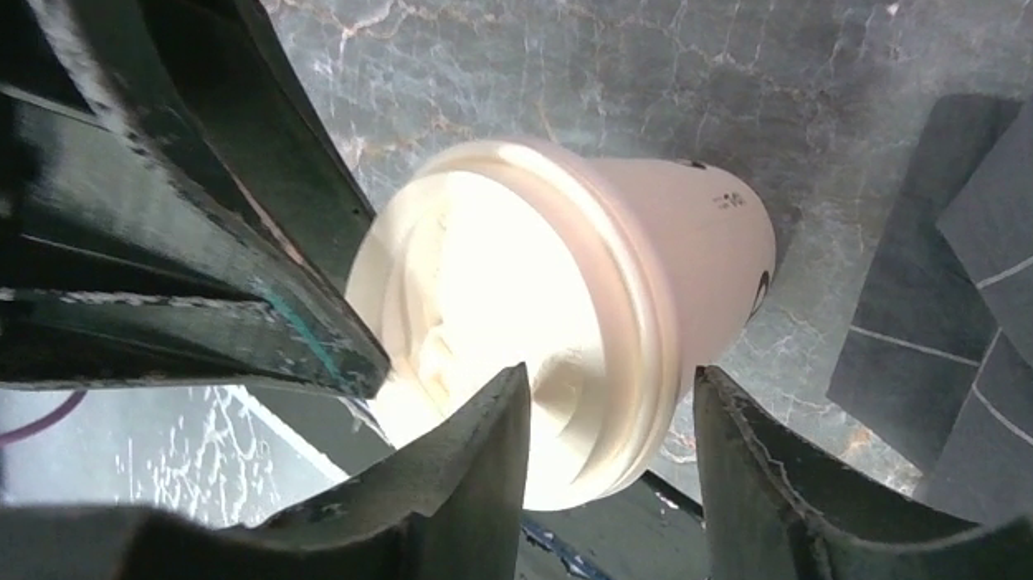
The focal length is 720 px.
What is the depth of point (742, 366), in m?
0.27
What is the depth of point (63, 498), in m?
0.63
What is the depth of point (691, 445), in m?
0.28
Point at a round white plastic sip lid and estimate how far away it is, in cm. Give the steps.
Location: (496, 276)
Endpoints: (476, 143), (554, 508)
Size in pixels = √((554 - 476)² + (508 - 143)²) = 373 px
Physical size ≈ 8.4 cm
Distance from the camera = focal length · physical size / size in pixels = 720 · 8.4 / 373 = 16.2 cm
